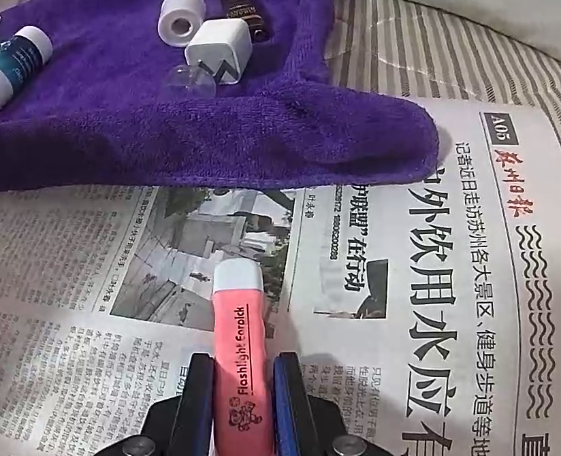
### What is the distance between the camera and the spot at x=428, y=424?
107 millimetres

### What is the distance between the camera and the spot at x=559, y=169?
150 millimetres

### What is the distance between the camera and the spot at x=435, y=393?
113 millimetres

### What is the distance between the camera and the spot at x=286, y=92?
141 millimetres

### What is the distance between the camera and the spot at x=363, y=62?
221 millimetres

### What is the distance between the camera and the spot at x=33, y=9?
304 millimetres

